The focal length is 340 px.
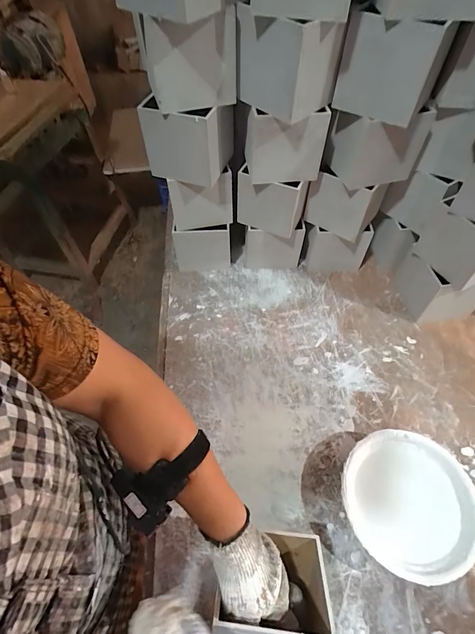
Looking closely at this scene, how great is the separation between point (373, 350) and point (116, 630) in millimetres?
617

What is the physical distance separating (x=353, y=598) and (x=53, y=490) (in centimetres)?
42.0

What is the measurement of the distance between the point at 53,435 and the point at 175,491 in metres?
0.142

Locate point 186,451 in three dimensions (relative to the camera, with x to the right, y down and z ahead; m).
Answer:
(-0.050, 0.130, 0.331)

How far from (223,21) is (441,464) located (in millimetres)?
658

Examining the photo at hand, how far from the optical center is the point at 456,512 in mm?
443

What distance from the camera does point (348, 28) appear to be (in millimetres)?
414

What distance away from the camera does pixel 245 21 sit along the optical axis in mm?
437

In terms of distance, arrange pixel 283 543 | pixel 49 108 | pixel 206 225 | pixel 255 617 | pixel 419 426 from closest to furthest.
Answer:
pixel 255 617 < pixel 283 543 < pixel 419 426 < pixel 206 225 < pixel 49 108

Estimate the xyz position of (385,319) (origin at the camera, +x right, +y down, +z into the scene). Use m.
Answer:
(0.294, 0.005, 0.676)

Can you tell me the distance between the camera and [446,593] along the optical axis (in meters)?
0.436

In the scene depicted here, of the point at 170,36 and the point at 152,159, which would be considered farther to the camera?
the point at 152,159

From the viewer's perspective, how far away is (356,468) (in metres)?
0.475

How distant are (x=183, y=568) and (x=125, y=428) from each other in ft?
0.859

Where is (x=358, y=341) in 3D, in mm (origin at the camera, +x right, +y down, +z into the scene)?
(230, 46, 648)

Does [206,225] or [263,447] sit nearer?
[263,447]

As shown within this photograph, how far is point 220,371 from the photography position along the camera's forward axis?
0.611m

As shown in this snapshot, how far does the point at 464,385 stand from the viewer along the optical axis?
1.962 feet

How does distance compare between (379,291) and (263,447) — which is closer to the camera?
(263,447)

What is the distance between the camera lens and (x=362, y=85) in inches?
20.04

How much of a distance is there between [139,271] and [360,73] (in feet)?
4.763

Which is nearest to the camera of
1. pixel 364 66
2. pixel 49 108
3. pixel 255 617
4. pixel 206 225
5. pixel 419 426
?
pixel 255 617

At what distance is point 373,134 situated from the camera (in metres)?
0.516
